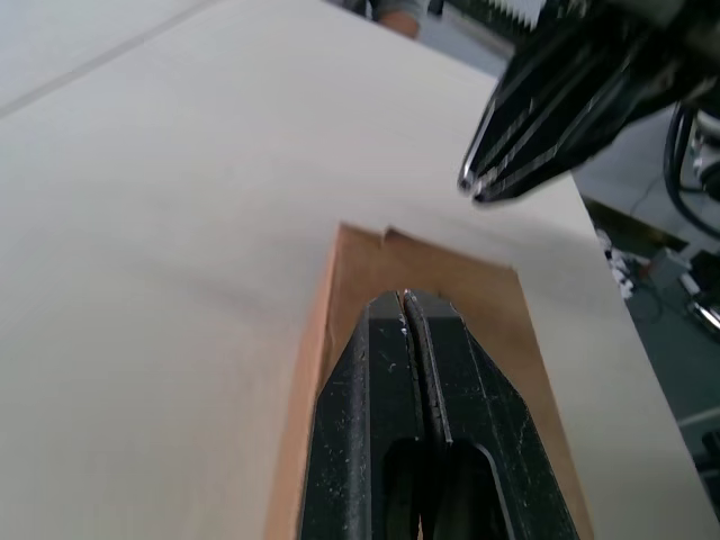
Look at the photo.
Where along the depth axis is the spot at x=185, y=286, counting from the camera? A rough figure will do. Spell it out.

Eighteen centimetres

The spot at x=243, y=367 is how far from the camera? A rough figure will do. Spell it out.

Sixteen centimetres

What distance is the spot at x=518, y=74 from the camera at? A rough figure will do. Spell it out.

Twelve centimetres

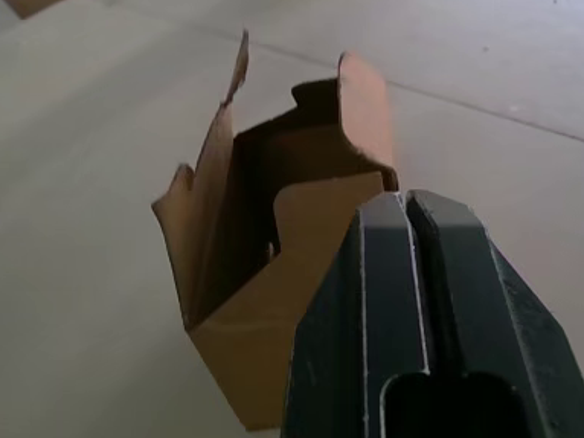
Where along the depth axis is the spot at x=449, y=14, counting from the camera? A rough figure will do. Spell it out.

Forty centimetres

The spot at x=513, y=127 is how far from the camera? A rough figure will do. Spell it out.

Twenty-nine centimetres

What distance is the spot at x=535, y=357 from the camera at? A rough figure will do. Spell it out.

Six centimetres

